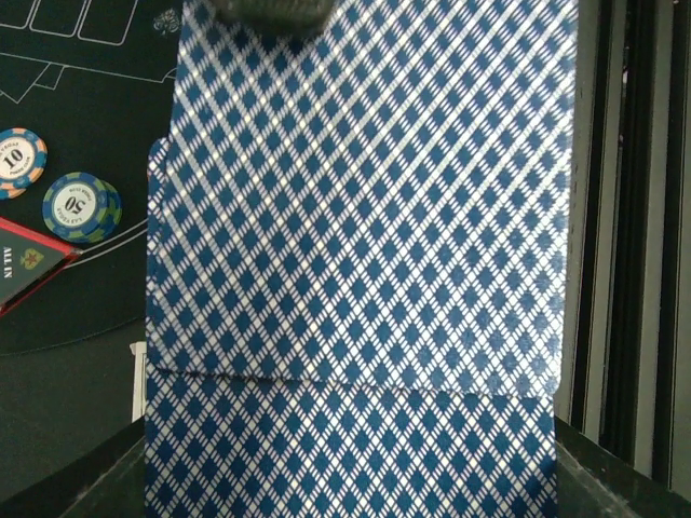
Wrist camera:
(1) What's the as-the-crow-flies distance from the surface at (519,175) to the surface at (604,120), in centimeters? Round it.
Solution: 25
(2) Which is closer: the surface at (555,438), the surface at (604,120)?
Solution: surface at (555,438)
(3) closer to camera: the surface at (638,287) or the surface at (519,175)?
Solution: surface at (519,175)
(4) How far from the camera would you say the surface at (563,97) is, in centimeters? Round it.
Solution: 7
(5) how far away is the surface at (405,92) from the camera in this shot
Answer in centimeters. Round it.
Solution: 7
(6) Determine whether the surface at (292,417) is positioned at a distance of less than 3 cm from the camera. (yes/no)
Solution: no
